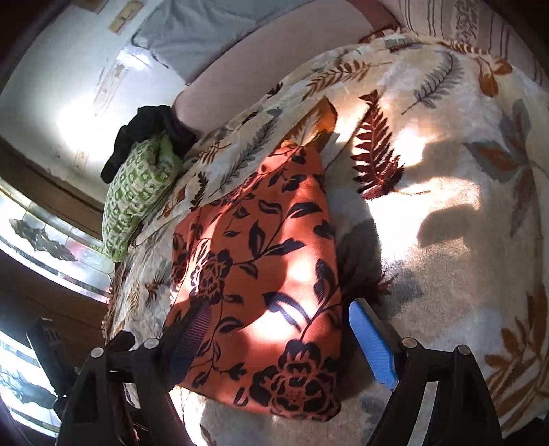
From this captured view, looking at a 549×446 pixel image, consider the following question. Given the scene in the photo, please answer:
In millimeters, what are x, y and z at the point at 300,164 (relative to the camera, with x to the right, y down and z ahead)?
(24, -82, 216)

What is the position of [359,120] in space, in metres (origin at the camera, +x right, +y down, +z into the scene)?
(0.111, -0.165, 0.240)

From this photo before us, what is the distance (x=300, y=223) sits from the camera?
0.18 metres

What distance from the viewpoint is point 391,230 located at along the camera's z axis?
0.17m

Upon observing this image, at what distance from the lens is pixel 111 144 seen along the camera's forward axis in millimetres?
772

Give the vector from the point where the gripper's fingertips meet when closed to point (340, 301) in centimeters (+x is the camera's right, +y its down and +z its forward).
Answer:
(4.6, 0.9, 2.2)

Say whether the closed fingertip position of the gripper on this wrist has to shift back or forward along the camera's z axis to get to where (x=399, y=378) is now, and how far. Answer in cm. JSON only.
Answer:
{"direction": "back", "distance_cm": 7.5}

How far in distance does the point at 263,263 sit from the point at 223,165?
1.071ft

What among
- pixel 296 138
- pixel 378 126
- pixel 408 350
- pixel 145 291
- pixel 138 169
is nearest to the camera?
pixel 408 350

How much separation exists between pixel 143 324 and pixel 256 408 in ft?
1.25

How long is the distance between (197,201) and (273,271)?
1.089 feet

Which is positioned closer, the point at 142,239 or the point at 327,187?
the point at 327,187

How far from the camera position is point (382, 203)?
18.3cm

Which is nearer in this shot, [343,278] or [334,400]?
[334,400]

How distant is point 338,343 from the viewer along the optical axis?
13.6 centimetres

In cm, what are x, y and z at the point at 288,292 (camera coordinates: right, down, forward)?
(0.8, 3.9, 15.8)

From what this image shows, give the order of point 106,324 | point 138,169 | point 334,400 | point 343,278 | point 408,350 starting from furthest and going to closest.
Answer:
point 106,324
point 138,169
point 343,278
point 334,400
point 408,350

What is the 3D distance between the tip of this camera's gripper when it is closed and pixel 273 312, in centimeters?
3.5

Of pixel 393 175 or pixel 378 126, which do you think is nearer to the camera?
pixel 393 175

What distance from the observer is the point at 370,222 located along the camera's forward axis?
18.4cm

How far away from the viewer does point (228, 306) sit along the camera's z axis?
0.610 feet

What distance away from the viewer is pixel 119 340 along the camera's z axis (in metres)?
0.16

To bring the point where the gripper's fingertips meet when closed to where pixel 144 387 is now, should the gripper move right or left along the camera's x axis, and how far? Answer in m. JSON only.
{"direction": "left", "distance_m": 0.044}

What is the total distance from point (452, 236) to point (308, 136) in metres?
0.26

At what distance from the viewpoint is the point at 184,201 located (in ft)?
1.53

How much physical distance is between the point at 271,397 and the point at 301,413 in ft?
0.08

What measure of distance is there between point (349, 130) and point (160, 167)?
0.53 m
